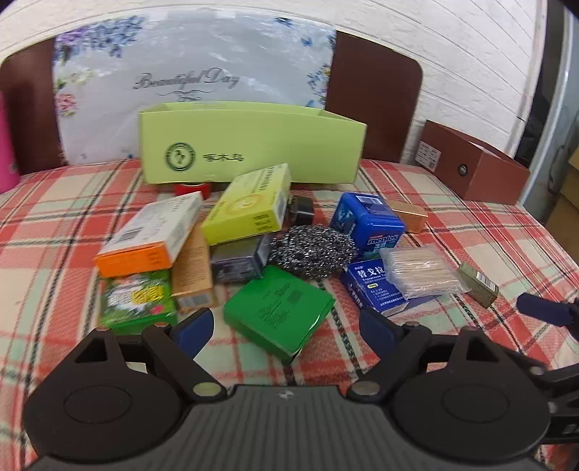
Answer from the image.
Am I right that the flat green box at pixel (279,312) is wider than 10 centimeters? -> No.
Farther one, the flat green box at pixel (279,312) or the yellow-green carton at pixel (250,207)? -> Looks like the yellow-green carton.
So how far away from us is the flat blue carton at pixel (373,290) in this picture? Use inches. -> I'd say 8.6 inches.
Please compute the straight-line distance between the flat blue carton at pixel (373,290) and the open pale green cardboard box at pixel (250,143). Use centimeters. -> ~20.7 centimeters
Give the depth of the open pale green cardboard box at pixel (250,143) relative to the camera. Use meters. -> Maybe 0.292 meters.
